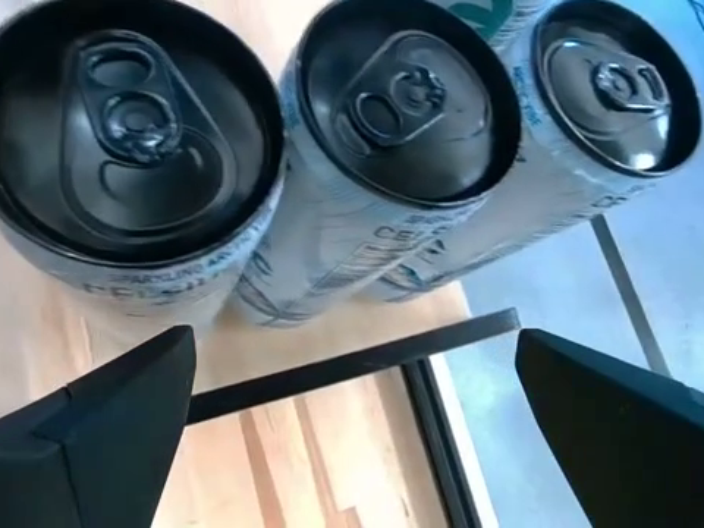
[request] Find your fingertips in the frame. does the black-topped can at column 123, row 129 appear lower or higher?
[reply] Higher
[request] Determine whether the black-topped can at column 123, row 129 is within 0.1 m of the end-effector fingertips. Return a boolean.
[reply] True
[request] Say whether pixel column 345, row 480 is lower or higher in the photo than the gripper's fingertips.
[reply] Lower
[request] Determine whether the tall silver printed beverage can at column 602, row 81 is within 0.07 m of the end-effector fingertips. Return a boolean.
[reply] False
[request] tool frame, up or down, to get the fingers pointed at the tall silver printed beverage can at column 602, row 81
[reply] Up
